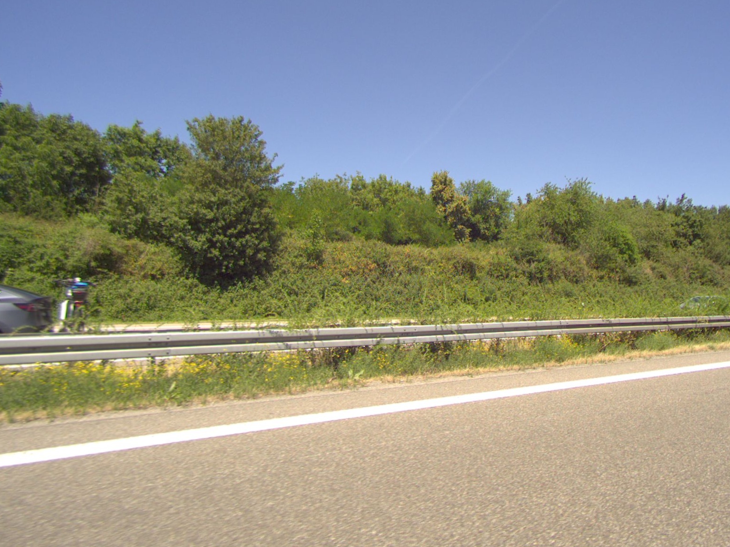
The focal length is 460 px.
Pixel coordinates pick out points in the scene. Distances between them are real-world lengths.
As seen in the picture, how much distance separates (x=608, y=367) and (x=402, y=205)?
34.9m

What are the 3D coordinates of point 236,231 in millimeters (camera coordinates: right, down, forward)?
(-7935, -2516, 29608)

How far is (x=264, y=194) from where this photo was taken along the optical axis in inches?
1492

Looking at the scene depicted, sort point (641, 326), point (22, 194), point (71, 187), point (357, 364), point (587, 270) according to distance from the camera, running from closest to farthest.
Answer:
point (357, 364), point (641, 326), point (22, 194), point (71, 187), point (587, 270)

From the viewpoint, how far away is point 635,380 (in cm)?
680

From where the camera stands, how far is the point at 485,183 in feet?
185

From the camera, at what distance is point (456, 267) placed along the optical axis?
38780 mm

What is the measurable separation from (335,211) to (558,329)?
31.7 meters

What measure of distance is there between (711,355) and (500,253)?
31.6m

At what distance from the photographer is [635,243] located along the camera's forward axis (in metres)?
54.9

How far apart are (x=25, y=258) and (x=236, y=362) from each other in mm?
24662

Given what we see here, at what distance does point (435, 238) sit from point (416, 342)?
36.8m

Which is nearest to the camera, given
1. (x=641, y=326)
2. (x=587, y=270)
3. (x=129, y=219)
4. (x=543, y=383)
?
(x=543, y=383)

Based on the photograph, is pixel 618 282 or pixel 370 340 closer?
pixel 370 340

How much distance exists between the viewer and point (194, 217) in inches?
1191

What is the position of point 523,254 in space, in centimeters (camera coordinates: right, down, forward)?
(1448, -170, 4149)

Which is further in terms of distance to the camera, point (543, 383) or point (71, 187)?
point (71, 187)

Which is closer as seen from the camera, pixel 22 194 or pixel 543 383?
pixel 543 383

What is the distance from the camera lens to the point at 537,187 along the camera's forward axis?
53571 mm

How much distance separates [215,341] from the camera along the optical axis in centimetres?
687

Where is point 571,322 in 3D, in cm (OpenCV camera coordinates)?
(472, 109, 1030)

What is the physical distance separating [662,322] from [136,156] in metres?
41.1

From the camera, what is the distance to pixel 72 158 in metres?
38.8
